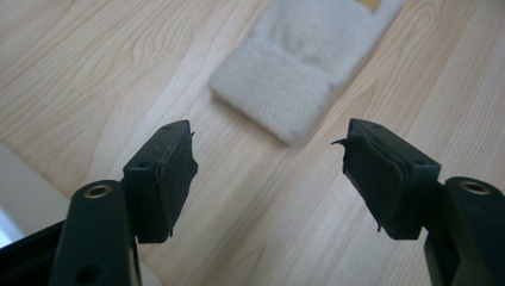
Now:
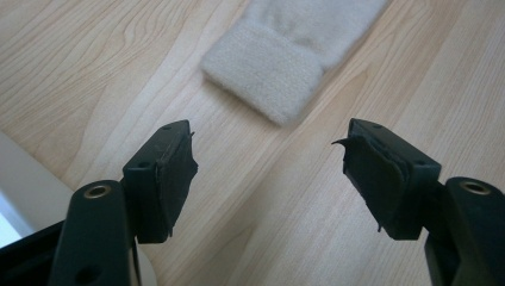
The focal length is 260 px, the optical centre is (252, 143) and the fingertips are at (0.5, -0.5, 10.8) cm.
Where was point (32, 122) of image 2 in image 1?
[43, 141]
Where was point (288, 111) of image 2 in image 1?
[297, 130]
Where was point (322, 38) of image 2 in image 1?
[329, 56]
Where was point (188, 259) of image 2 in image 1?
[200, 280]
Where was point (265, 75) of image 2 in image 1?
[273, 94]
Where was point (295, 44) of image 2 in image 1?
[304, 63]
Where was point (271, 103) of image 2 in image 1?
[280, 122]
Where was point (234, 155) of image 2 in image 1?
[243, 174]
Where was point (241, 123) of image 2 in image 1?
[249, 142]
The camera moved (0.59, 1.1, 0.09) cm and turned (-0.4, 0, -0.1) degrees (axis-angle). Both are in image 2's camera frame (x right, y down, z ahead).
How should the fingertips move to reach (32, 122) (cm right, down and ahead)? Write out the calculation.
Match in image 1: (43, 141)
Lens distortion: small
Without the rotation = (43, 141) rotated by (0.4, 0, 0.1) degrees = (43, 139)
Parallax in y = 139 − 122 = 17 px
Pixels from centre = 139 − 143 = -4 px
Depth = (focal length × move down − pixels from centre × move ahead) ÷ parallax = (260 × 1.1 − (-4) × 0.09) ÷ 17 = (286 − (-0.36)) ÷ 17 = 286.36 ÷ 17 = 16.8 cm
Right of the camera ≈ -14.4 cm
Down from the camera ≈ -1.4 cm
Offset = (right, down, depth) − fingertips = (-14.4, -1.4, 16.8) − (0.5, -0.5, 10.8) = (-14.9, -0.9, 6.0) cm
Between the fingers? no
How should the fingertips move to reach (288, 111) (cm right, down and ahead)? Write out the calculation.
Match in image 1: (297, 130)
Lens distortion: small
Without the rotation = (297, 130) rotated by (0.4, 0, 0.1) degrees = (297, 128)
Parallax in y = 128 − 111 = 17 px
Pixels from centre = 128 − 143 = -15 px
Depth = (focal length × move down − pixels from centre × move ahead) ÷ parallax = (260 × 1.1 − (-15) × 0.09) ÷ 17 = (286 − (-1.35)) ÷ 17 = 287.35 ÷ 17 = 16.9 cm
Right of the camera = (x − centre x) × depth ÷ focal length = (288 − 252) × 16.9 ÷ 260 = 2.3 cm
Down from the camera = (y − centre y) × depth ÷ focal length = (111 − 143) × 16.9 ÷ 260 = -2.1 cm
Offset = (right, down, depth) − fingertips = (2.3, -2.1, 16.9) − (0.5, -0.5, 10.8) = (1.8, -1.6, 6.1) cm
Between the fingers? no
